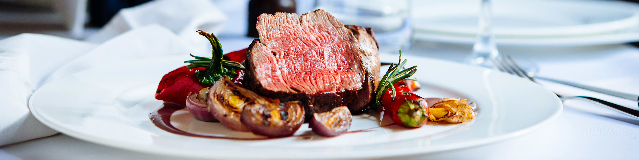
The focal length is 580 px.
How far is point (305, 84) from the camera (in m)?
0.31
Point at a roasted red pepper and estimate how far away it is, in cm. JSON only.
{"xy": [191, 82], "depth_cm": 34.5}
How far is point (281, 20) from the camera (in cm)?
33.9
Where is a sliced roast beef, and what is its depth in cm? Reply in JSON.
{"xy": [312, 61], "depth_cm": 32.9}
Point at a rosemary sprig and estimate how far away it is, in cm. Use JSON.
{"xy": [393, 79], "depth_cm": 33.6}
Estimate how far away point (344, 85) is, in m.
0.32
